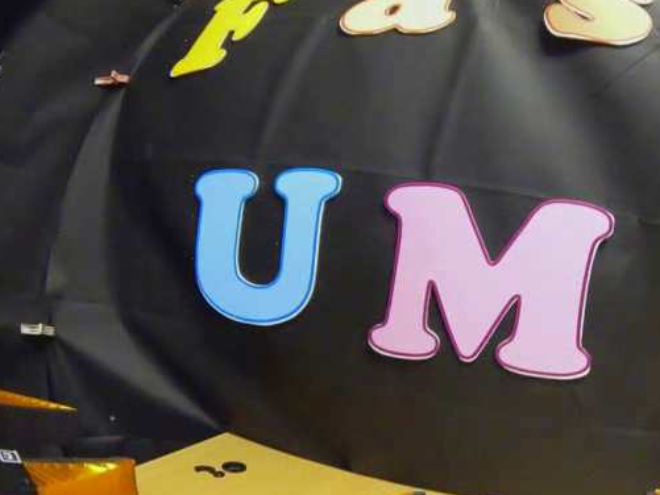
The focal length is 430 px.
From the viewpoint of this photo, the surface at 208,132 is 87.0 centimetres away.
The surface at 635,26 appears at a camera distance of 57.5 centimetres.
The estimated depth of the surface at 360,181 from the camera is 73.2 centimetres.
The distance between the camera and the surface at 447,19 comes out to 73.9 centimetres.
The range from the camera to the surface at 293,199 is 77.4 centimetres.
The z-distance from the camera to the surface at 648,465 is 46.2 centimetres.
The surface at 386,402 has a depth from the camera of 68.7 centimetres.
The distance separating the surface at 360,181 and the surface at 208,132 is roughly 38.9 centimetres.
